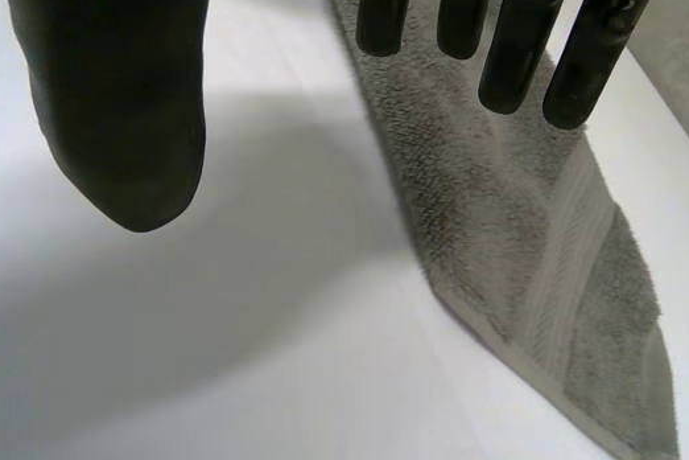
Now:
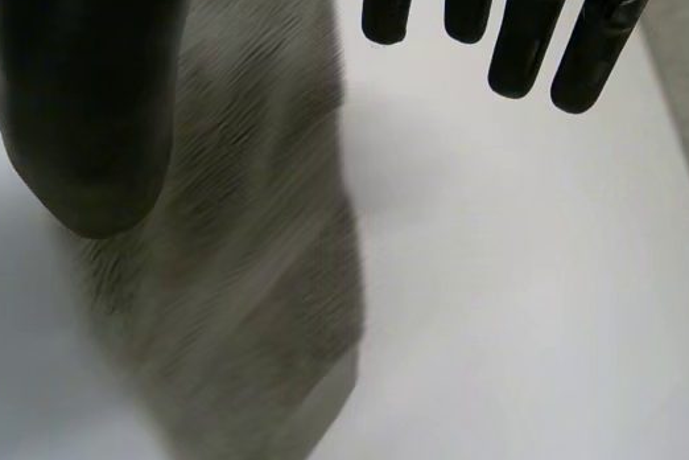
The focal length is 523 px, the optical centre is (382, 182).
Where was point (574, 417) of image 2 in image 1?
out of view
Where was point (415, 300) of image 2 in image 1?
out of view
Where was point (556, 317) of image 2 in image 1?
out of view
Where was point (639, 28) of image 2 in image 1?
[657, 91]
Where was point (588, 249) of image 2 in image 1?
out of view
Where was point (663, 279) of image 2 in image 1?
out of view
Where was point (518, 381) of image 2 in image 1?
out of view
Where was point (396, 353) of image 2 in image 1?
out of view
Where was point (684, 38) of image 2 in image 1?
out of view
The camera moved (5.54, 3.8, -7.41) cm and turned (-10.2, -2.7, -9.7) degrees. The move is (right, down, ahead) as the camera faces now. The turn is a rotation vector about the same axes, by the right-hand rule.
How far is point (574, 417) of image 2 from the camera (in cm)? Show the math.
Same point in image 1: out of view, so can't triangulate
Estimated depth ≈ 37.4 cm
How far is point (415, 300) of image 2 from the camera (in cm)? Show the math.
Same point in image 1: out of view, so can't triangulate
Estimated depth ≈ 30.7 cm
